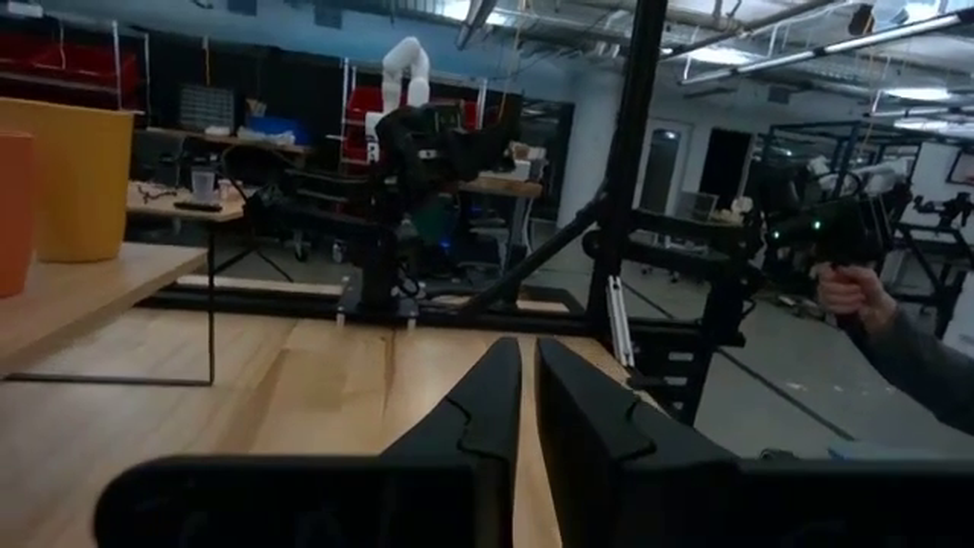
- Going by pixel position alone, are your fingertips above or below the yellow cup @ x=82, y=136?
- Below.
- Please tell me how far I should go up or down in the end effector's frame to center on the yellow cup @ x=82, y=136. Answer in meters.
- 0.030 m up.
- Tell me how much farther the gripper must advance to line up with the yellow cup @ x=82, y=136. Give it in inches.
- 11.5 in.
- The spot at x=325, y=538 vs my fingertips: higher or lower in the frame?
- Lower.
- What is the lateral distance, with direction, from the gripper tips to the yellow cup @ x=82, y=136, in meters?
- 0.325 m left.
